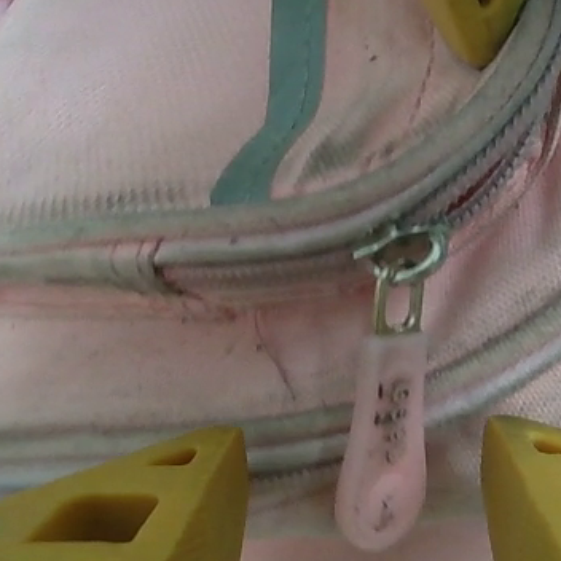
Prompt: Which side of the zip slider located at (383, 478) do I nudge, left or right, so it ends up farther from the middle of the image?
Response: Left.

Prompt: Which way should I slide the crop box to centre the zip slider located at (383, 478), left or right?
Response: Right.

